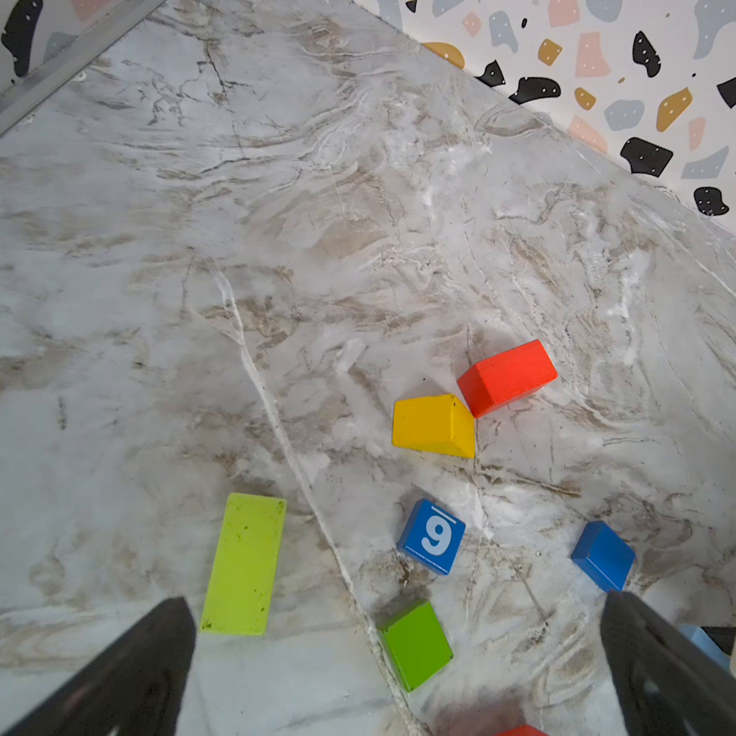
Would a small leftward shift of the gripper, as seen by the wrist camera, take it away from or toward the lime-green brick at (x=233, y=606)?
Toward
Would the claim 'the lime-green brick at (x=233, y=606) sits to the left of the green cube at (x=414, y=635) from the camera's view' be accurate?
Yes
